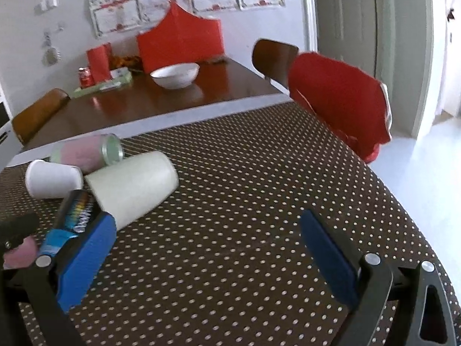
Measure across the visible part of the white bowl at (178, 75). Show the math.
Physical span: about 15.3 cm
Opposite edges: (154, 81), (198, 71)
Apparent span = sqrt((198 - 154)^2 + (81 - 71)^2) = 45 px
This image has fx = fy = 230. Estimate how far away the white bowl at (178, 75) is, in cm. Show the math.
Depth = focal length * physical span / apparent span = 230 * 15.3 / 45 = 78.2 cm
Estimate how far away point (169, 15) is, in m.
0.95
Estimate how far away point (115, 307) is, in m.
0.18
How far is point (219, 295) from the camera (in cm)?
19.0
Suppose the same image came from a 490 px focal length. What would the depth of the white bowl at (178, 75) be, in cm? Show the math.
Depth = focal length * physical span / apparent span = 490 * 15.3 / 45 = 166.6 cm
